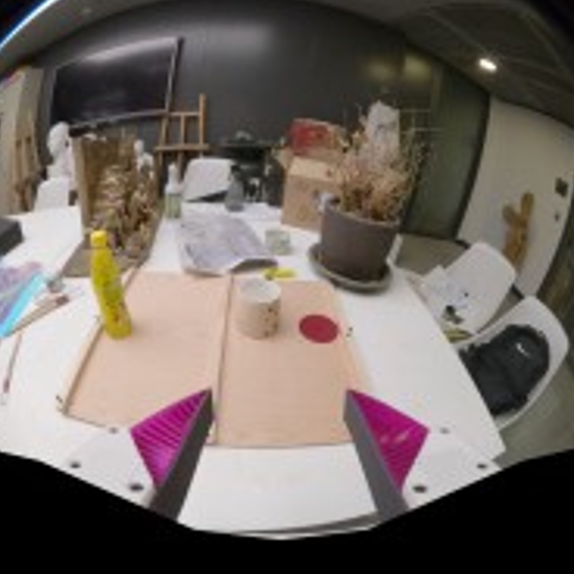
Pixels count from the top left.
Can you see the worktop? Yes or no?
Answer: Yes
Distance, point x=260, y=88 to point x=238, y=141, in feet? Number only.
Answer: 2.3
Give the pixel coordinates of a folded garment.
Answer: Folded garment not found
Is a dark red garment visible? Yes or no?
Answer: No
